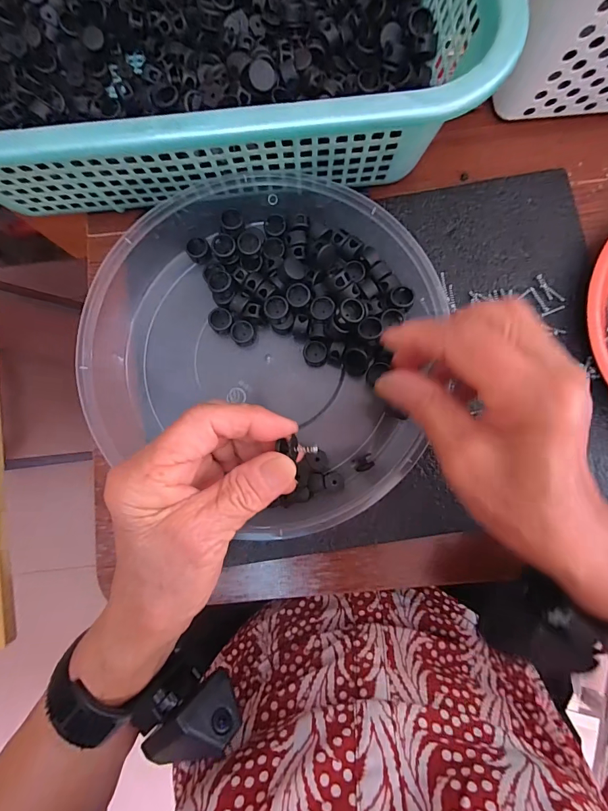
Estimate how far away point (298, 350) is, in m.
0.235
